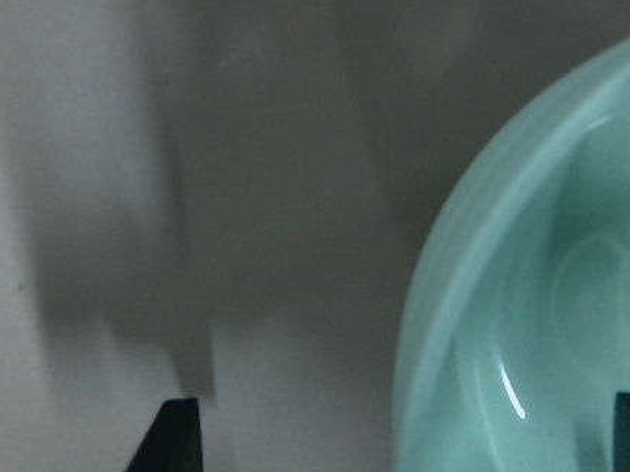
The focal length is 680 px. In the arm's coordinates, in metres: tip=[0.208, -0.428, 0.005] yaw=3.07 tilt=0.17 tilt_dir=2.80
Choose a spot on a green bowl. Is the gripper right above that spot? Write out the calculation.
Green bowl: pixel (624, 241)
Where the gripper would land: (403, 410)
Offset right in the image ≈ 0.055 m
Offset up in the image ≈ 0.038 m
Image right, in the arm's axes = (cos(yaw), sin(yaw)) = (cos(3.07), sin(3.07)) = (-0.997, 0.072)
Image up, in the arm's axes = (-sin(yaw), cos(yaw)) = (-0.072, -0.997)
Move = offset right · image right + offset up · image up = 0.055 · (-0.997, 0.072) + 0.038 · (-0.072, -0.997) = (-0.058, -0.034) m
Target = tip + move = (0.208, -0.428) + (-0.058, -0.034) = (0.150, -0.462) m
Distance to move = √((-0.058)² + (-0.034)²) = 0.067 m
Lined up (within 0.02 m)? 0.067 ≥ 0.02, so no
